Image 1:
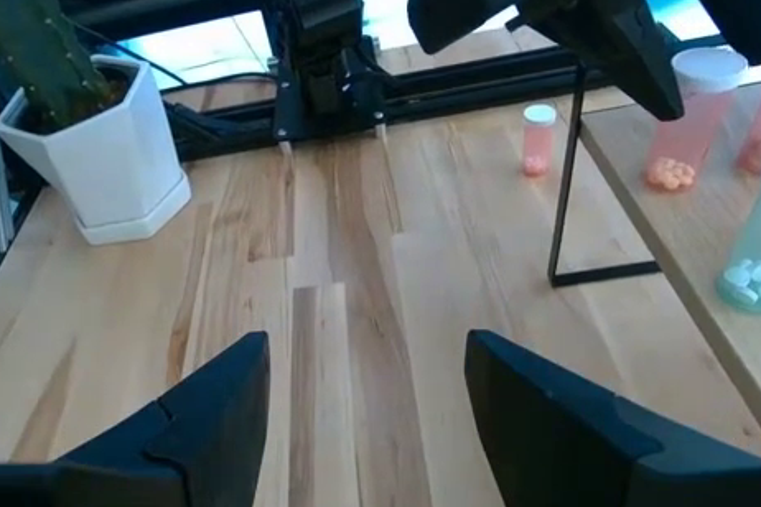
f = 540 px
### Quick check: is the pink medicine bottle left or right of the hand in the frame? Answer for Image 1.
right

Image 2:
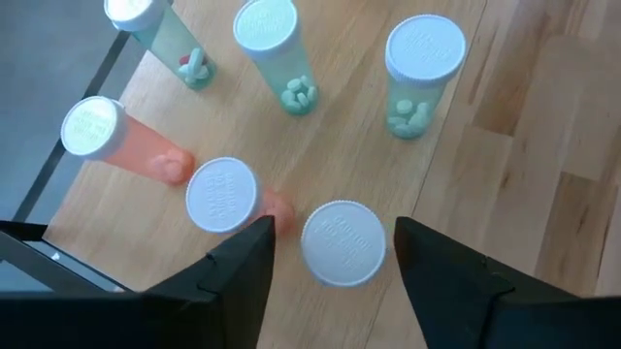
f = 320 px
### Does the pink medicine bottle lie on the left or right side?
left

